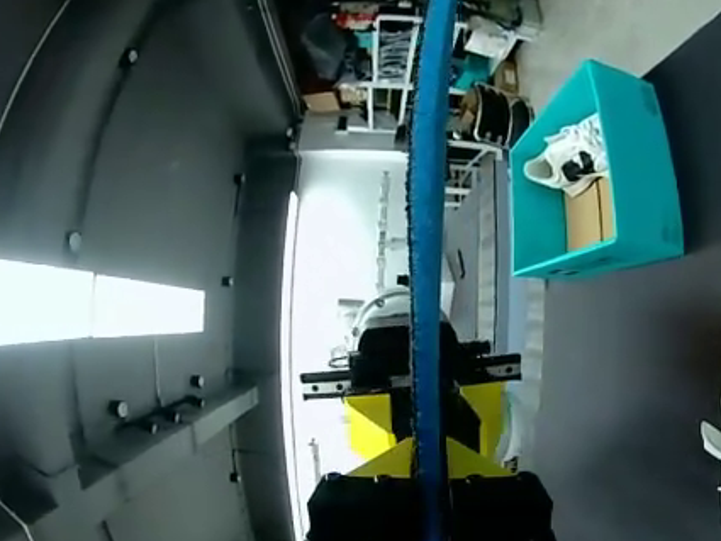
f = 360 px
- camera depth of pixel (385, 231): 4.22 m
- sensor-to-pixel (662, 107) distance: 0.37 m
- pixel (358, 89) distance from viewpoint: 4.17 m
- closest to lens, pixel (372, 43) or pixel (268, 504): pixel (372, 43)
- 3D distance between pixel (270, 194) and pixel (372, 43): 2.78 m
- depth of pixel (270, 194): 5.18 m
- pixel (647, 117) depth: 0.37 m
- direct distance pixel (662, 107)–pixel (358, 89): 4.35 m
